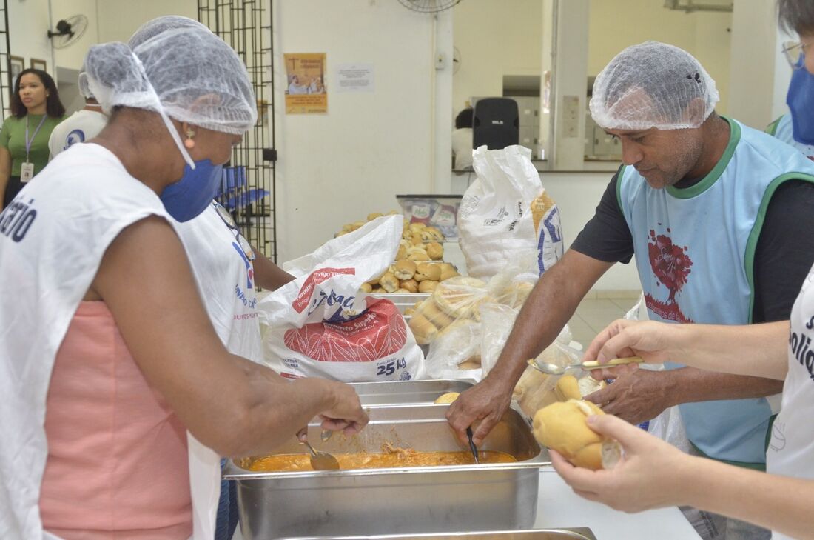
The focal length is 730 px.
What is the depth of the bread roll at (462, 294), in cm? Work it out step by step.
Edge pixels: (431, 295), (486, 295)
True span ≈ 18.5 cm
Apparent span = 486 - 431 = 55 px
Depth = focal length · true span / apparent span = 730 · 18.5 / 55 = 245.5 cm
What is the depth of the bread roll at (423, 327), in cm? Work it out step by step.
Edge pixels: (411, 315), (434, 338)
True span ≈ 10.7 cm
Apparent span = √((434 - 411)² + (338 - 315)²) = 33 px
Depth = focal length · true span / apparent span = 730 · 10.7 / 33 = 236.7 cm
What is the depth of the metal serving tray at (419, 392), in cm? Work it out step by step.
Edge pixels: (355, 390), (472, 384)
True span ≈ 30.4 cm
Apparent span = √((472 - 355)² + (390 - 384)²) = 117 px
Depth = focal length · true span / apparent span = 730 · 30.4 / 117 = 189.7 cm
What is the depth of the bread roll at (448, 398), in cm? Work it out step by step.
Edge pixels: (434, 401), (458, 396)
True span ≈ 6.1 cm
Apparent span = √((458 - 434)² + (401 - 396)²) = 25 px
Depth = focal length · true span / apparent span = 730 · 6.1 / 25 = 178.1 cm
